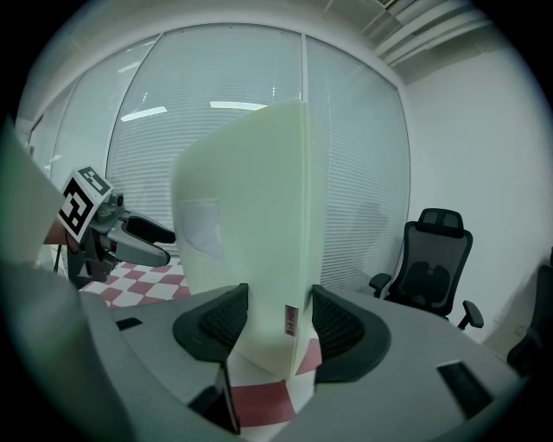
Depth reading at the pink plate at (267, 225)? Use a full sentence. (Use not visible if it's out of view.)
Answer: not visible
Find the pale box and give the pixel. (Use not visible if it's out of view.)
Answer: (259, 224)
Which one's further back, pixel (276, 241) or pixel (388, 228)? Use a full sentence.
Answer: Of pixel (276, 241) and pixel (388, 228), the camera is farther from pixel (388, 228).
